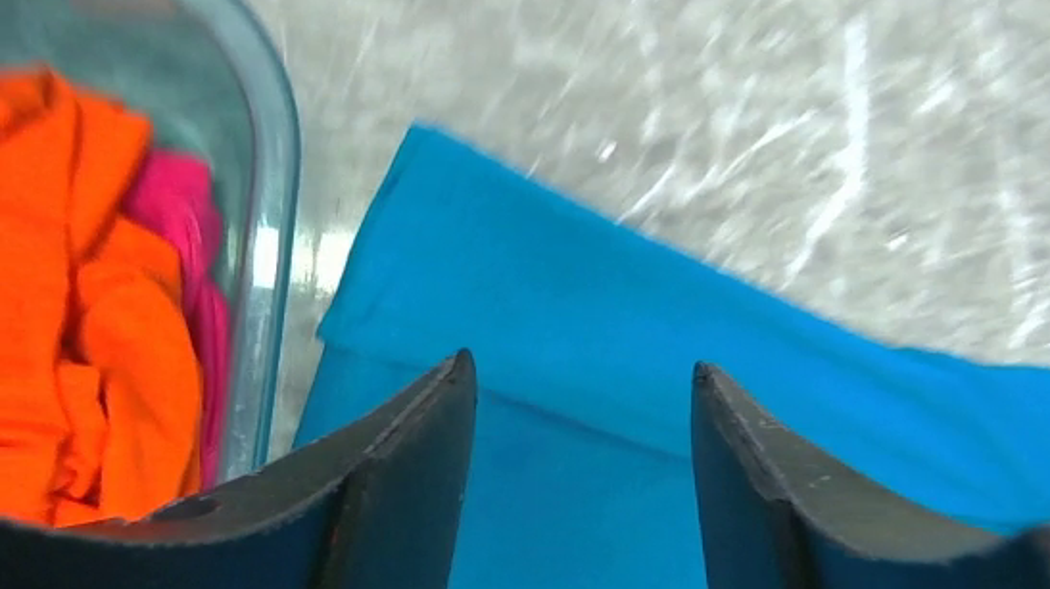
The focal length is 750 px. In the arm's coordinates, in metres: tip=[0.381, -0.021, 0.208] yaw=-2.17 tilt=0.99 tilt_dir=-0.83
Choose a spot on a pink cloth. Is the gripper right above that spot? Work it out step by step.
Pink cloth: pixel (167, 200)
Spot straight below the gripper: (453, 353)
Offset right in the image ≈ -0.112 m
Offset up in the image ≈ 0.058 m
Image right, in the arm's axes = (cos(yaw), sin(yaw)) = (cos(-2.17), sin(-2.17)) = (-0.564, -0.826)
Image up, in the arm's axes = (-sin(yaw), cos(yaw)) = (0.826, -0.564)
Move = offset right * image right + offset up * image up = -0.112 * (-0.564, -0.826) + 0.058 * (0.826, -0.564) = (0.111, 0.060) m
Goal = tip + move = (0.381, -0.021) + (0.111, 0.060) = (0.492, 0.039) m
Length of the move = sqrt(0.111^2 + 0.060^2) = 0.126 m
Lined up (within 0.02 m)? 0.126 >= 0.02, so no
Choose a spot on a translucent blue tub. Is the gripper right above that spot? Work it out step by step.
Translucent blue tub: pixel (108, 2)
Spot straight below the gripper: (453, 353)
Offset right in the image ≈ -0.143 m
Offset up in the image ≈ 0.141 m
Image right, in the arm's axes = (cos(yaw), sin(yaw)) = (cos(-2.17), sin(-2.17)) = (-0.564, -0.826)
Image up, in the arm's axes = (-sin(yaw), cos(yaw)) = (0.826, -0.564)
Move = offset right * image right + offset up * image up = -0.143 * (-0.564, -0.826) + 0.141 * (0.826, -0.564) = (0.197, 0.039) m
Goal = tip + move = (0.381, -0.021) + (0.197, 0.039) = (0.578, 0.018) m
Length of the move = sqrt(0.197^2 + 0.039^2) = 0.201 m
Lined up (within 0.02 m)? 0.201 >= 0.02, so no
